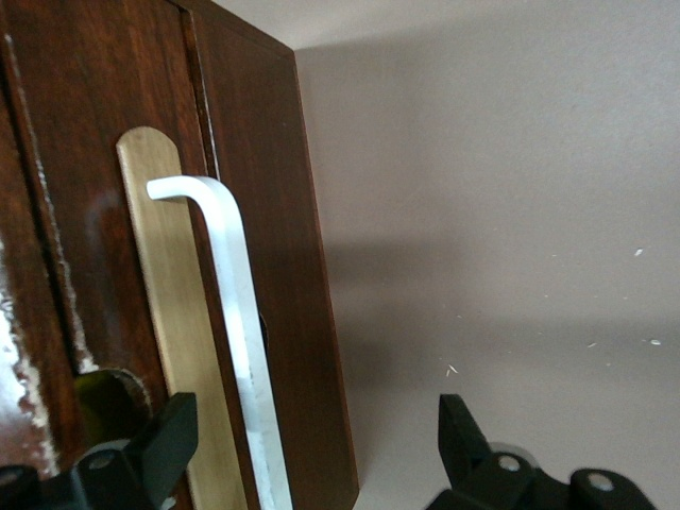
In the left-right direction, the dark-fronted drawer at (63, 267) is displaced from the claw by 0.07 m left.
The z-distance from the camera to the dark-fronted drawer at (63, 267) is 0.12 m.
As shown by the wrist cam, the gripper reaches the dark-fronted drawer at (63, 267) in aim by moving up.
